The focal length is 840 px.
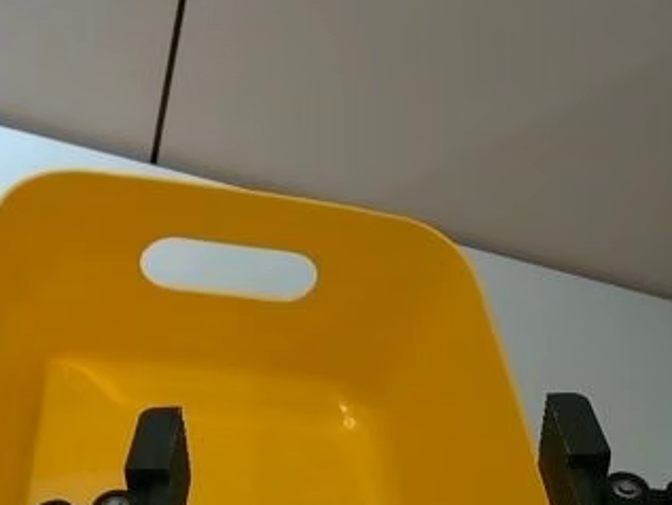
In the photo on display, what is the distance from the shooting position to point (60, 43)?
474 millimetres

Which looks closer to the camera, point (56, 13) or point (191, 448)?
point (191, 448)

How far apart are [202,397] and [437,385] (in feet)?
0.385

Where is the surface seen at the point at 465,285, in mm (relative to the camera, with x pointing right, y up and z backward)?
(56, -15, -362)

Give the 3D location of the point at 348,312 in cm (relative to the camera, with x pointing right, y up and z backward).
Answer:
(0.6, -3.0, -40.7)

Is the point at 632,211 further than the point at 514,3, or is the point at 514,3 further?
the point at 632,211

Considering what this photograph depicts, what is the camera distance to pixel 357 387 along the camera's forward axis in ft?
1.420

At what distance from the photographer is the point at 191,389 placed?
16.16 inches

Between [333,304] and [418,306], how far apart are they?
1.62 inches

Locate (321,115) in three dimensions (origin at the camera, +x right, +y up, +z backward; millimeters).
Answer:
(-9, 79, -496)

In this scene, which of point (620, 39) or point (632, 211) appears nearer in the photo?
point (620, 39)

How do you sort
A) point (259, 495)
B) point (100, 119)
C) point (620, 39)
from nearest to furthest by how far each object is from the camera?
point (259, 495) < point (620, 39) < point (100, 119)

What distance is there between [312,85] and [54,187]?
0.195 metres

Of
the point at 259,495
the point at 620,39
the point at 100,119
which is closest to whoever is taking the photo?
the point at 259,495

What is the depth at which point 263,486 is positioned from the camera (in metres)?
0.387

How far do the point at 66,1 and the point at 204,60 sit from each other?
0.077 metres

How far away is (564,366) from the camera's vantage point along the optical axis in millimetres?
525

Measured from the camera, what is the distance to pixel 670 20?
0.436m

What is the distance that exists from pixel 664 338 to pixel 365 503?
29.0 cm

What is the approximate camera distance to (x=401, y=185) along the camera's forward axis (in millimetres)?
525

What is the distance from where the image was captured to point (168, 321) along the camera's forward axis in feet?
1.294

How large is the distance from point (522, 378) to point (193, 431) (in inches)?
8.35

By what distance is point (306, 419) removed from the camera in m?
0.424
